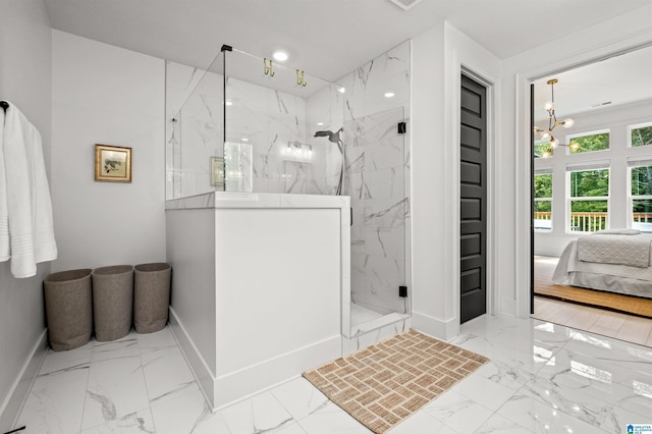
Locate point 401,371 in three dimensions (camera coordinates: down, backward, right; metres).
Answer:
(0.93, -1.78, 0.46)

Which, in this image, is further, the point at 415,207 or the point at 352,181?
the point at 352,181

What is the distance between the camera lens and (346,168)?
307 cm

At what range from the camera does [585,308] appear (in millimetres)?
2895

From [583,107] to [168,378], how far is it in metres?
6.67

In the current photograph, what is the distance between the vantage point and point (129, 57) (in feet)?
8.59

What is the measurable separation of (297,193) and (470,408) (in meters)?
1.50

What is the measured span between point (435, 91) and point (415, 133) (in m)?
0.35

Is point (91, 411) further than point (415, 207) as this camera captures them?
No

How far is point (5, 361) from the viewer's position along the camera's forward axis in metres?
1.30

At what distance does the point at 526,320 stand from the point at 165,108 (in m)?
3.84

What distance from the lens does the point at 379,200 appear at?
9.07 feet

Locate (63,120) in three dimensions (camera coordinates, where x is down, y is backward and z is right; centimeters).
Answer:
(-77, -234, -209)

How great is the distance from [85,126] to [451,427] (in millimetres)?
3245

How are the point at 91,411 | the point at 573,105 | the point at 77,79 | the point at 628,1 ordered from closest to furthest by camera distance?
the point at 91,411 < the point at 628,1 < the point at 77,79 < the point at 573,105

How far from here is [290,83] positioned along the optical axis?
1996mm

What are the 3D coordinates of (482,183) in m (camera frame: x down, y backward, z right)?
(-0.31, -2.72, 1.45)

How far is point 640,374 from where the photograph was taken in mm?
1745

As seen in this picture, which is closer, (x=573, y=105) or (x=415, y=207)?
(x=415, y=207)

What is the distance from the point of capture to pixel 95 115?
2459mm

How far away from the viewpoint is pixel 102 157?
8.09 feet

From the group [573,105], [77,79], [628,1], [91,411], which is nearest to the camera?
[91,411]

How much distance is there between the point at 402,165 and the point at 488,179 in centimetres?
89
